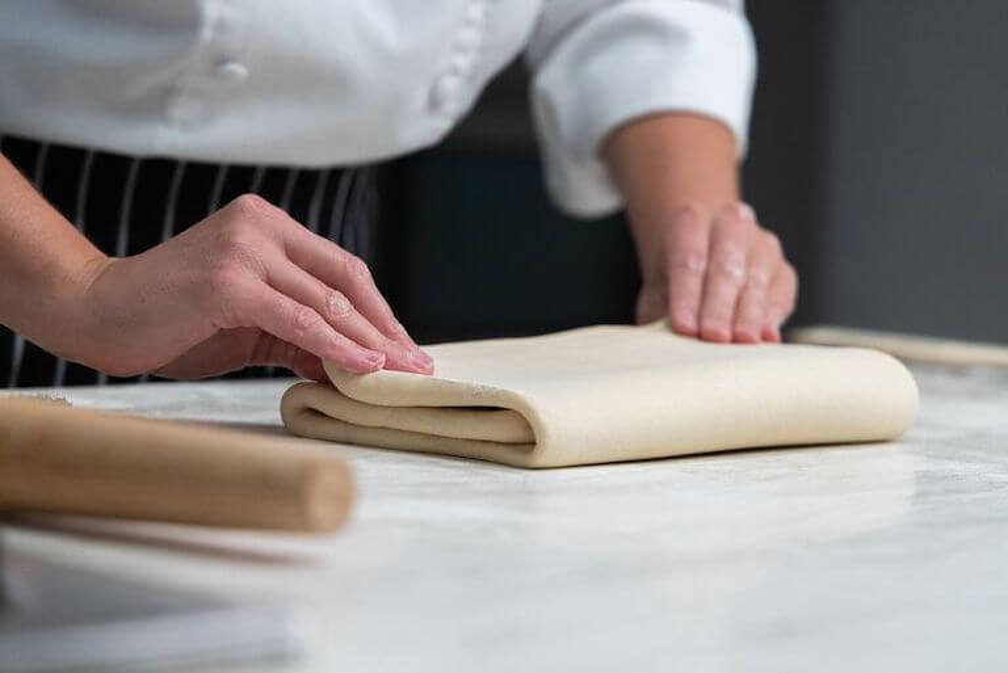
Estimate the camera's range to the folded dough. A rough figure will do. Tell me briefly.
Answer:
Estimated at 1.08 m.
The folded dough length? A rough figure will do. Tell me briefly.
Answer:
Somewhere around 0.32 m.
